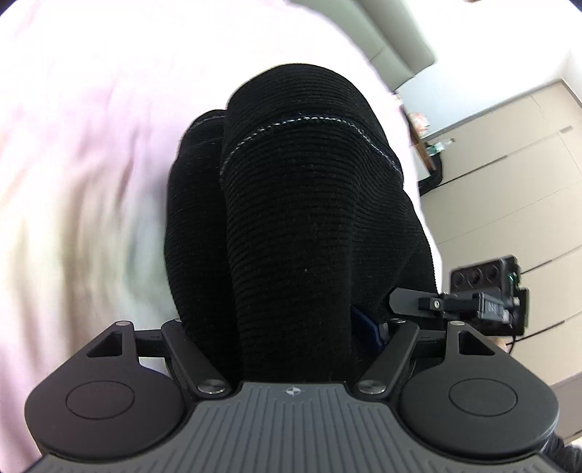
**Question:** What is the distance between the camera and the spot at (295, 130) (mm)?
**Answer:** It's roughly 90 mm from the lens.

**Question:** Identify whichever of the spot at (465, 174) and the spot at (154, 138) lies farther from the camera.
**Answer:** My answer is the spot at (465, 174).

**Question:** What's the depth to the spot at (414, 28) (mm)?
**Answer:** About 908 mm from the camera.

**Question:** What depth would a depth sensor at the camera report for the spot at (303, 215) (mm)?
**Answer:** About 89 mm from the camera.

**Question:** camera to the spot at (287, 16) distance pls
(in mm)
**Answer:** The depth is 618 mm.

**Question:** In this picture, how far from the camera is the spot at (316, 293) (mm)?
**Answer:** It's 88 mm away.

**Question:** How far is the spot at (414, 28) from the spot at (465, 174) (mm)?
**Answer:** It comes to 1131 mm.

